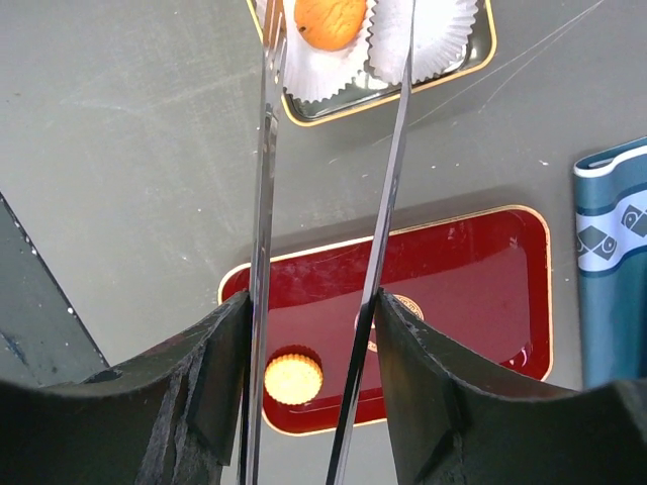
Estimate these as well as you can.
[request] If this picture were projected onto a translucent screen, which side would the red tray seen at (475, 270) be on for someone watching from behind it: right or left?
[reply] Left
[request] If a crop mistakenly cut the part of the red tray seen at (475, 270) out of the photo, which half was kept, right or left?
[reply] Left
